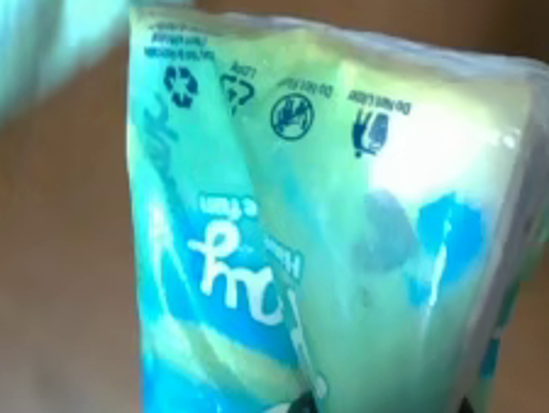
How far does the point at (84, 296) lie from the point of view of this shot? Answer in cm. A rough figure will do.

25

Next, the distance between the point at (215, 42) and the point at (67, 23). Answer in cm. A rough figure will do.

16

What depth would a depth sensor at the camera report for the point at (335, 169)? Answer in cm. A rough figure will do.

8

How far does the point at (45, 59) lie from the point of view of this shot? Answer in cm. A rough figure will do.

24

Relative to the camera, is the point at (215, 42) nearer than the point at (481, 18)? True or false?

true

